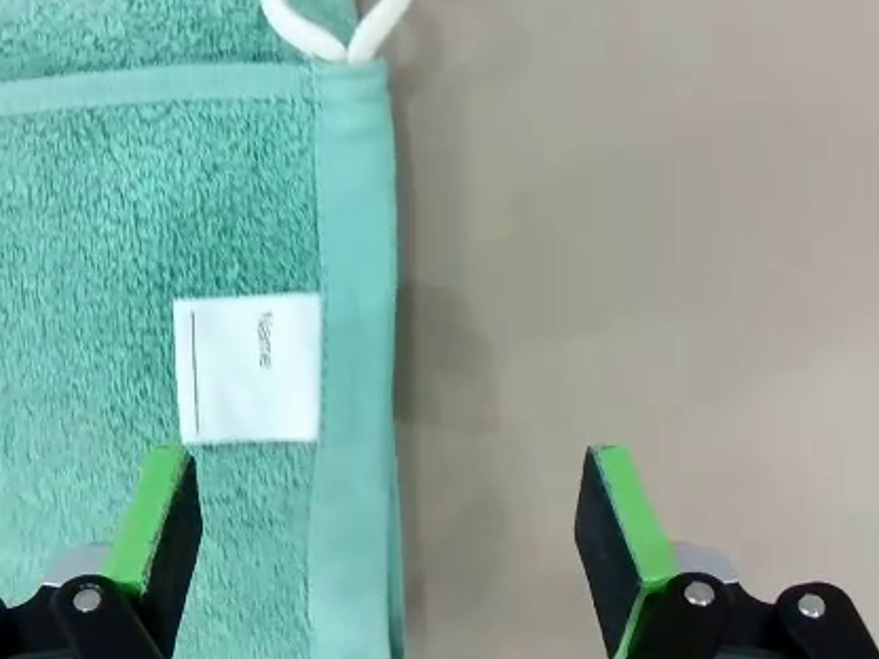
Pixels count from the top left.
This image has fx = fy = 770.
| the small white tag near (248, 351) breadth | 0.03 meters |
| distance from camera to the small white tag near (248, 351) | 0.17 meters |
